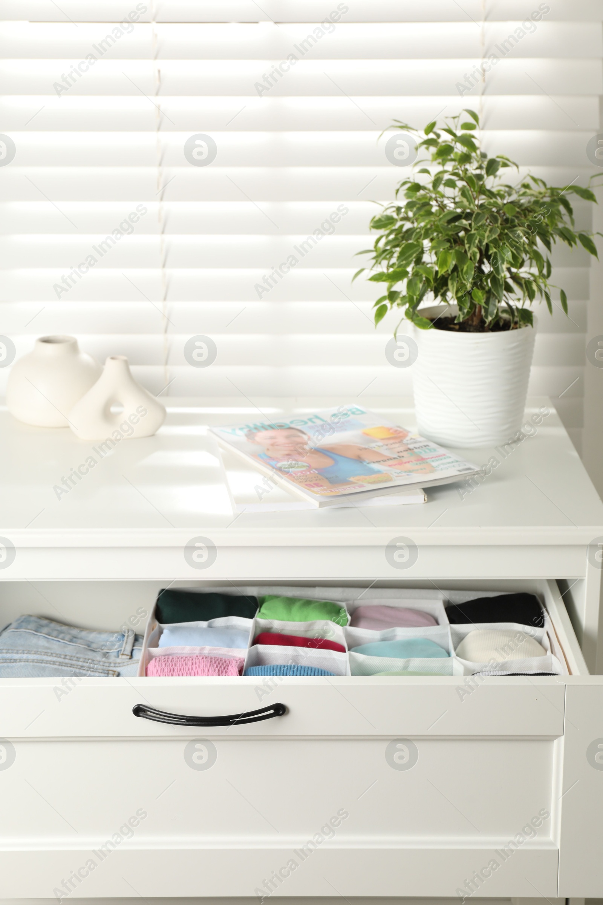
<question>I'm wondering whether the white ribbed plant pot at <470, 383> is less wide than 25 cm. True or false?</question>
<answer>True</answer>
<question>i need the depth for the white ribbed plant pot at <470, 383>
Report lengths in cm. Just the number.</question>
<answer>119.1</answer>
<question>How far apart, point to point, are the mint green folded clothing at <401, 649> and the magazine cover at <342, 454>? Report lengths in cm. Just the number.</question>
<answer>18.2</answer>
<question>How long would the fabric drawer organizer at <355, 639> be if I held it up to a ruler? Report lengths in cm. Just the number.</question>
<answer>35.5</answer>
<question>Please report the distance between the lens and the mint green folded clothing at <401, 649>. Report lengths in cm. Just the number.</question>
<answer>111.6</answer>
